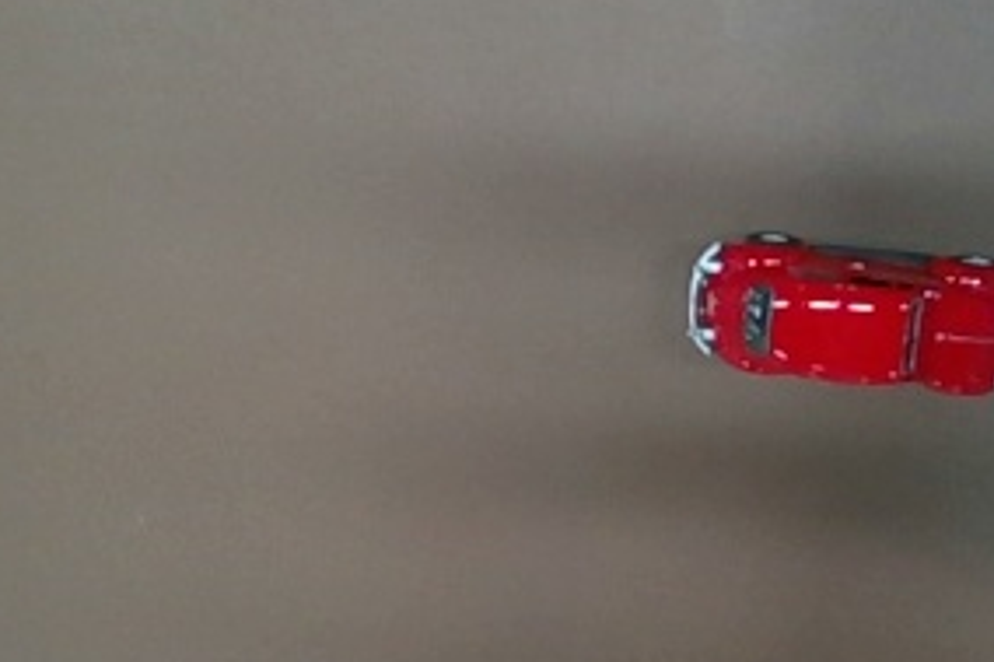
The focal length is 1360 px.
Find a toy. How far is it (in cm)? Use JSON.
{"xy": [862, 316], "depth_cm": 43.1}
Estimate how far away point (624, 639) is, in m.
0.52
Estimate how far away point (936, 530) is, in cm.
49.7
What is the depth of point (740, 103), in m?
0.46
